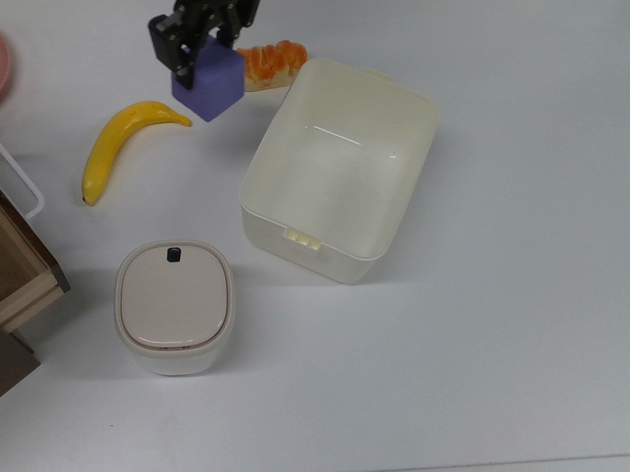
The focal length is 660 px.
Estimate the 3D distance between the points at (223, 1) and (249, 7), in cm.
9.2
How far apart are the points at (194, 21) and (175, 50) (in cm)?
3.4
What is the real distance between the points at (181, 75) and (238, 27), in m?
0.08
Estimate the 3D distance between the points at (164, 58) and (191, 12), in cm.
6.1
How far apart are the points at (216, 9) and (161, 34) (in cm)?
6.8
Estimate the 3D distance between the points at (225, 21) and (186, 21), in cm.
7.0
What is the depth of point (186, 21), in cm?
63.1
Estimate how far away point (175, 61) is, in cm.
65.8
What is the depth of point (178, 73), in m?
0.69
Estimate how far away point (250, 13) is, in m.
0.70
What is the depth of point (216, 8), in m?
0.65
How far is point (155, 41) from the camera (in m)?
0.64
